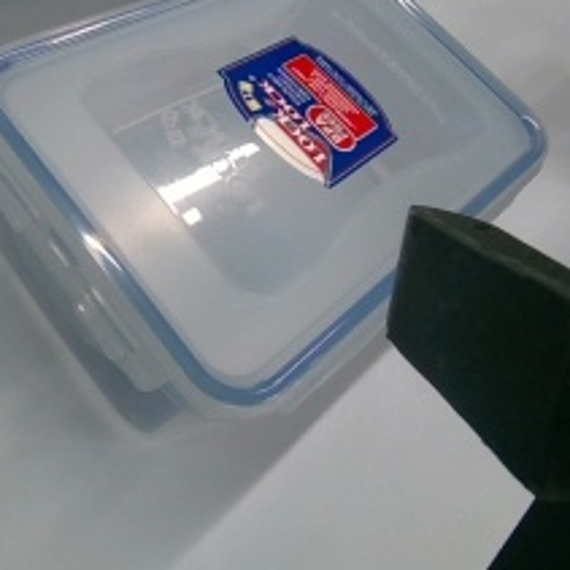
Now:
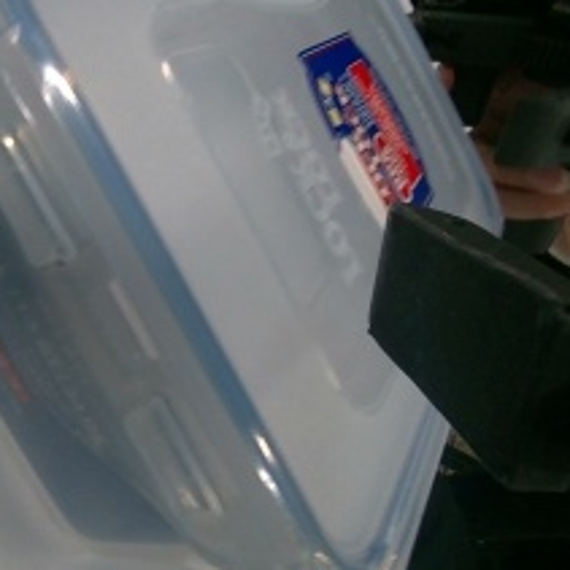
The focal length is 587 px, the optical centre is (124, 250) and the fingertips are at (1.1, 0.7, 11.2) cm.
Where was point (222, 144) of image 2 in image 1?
[133, 147]
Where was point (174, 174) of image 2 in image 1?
[98, 170]
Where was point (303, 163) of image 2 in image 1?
[209, 143]
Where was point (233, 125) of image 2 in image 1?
[145, 133]
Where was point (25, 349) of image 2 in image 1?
[39, 275]
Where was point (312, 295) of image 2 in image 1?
[212, 230]
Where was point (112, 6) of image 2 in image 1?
[57, 88]
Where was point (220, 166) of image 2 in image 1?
[130, 159]
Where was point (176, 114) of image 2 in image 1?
[102, 135]
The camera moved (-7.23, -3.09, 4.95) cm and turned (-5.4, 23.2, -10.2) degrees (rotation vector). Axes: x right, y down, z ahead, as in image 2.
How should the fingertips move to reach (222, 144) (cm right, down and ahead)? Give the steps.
Match in image 1: (133, 147)
Lens distortion: small
Without the rotation = (133, 147) rotated by (5.4, -23.2, 10.2) degrees = (-92, 59)
Parallax in x = -92 - 222 = -314 px
Pixels from centre = -92 - 124 = -216 px
Depth = (focal length · move right - pixels from centre · move ahead) / parallax = (587 · (-7.23) - (-216) · 4.95) / (-314) = (-4244.01 - (-1069.2)) / (-314) = -3174.81 / (-314) = 10.1 cm
Right of the camera = (x - centre x) · depth / focal length = (222 - 124) · 10.1 / 587 = 1.7 cm
Down from the camera = (y - centre y) · depth / focal length = (144 - 250) · 10.1 / 587 = -1.8 cm
From the fingertips = (right, down, depth) - fingertips = (1.7, -1.8, 10.1) - (1.1, 0.7, 11.2) = (0.6, -2.5, -1.1) cm
Is that point where the fingertips would close? no
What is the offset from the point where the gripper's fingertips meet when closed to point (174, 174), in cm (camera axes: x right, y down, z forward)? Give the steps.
Match in image 1: (98, 170)
Lens distortion: small
Without the rotation = (98, 170) rotated by (5.4, -23.2, 10.2) degrees = (-138, 74)
Parallax in x = -138 - 174 = -312 px
Pixels from centre = -138 - 124 = -262 px
Depth = (focal length · move right - pixels from centre · move ahead) / parallax = (587 · (-7.23) - (-262) · 4.95) / (-312) = (-4244.01 - (-1296.9)) / (-312) = -2947.11 / (-312) = 9.4 cm
Right of the camera = (x - centre x) · depth / focal length = (174 - 124) · 9.4 / 587 = 0.8 cm
Down from the camera = (y - centre y) · depth / focal length = (174 - 250) · 9.4 / 587 = -1.2 cm
From the fingertips = (right, down, depth) - fingertips = (0.8, -1.2, 9.4) - (1.1, 0.7, 11.2) = (-0.3, -1.9, -1.8) cm
Is that point where the fingertips would close? no
